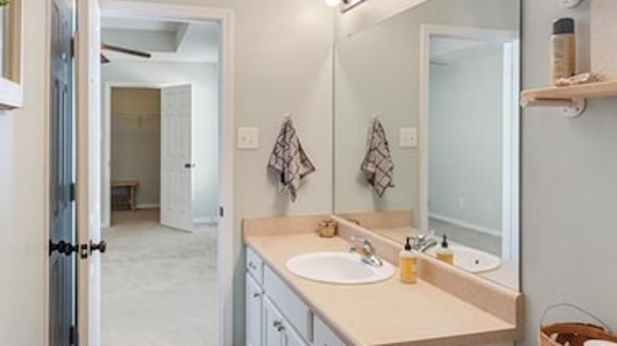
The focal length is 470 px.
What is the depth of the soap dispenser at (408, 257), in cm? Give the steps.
Endpoints: (408, 237), (408, 284)
True size ~ 18.9 cm
Size in pixels = 284 - 237 = 47 px
Depth = focal length * true size / size in pixels = 470 * 18.9 / 47 = 189.0 cm
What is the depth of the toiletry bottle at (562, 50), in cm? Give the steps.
Endpoints: (564, 17), (563, 80)
True size ~ 17.3 cm
Size in pixels = sqrt((564 - 563)**2 + (80 - 17)**2) = 63 px
Depth = focal length * true size / size in pixels = 470 * 17.3 / 63 = 129.1 cm
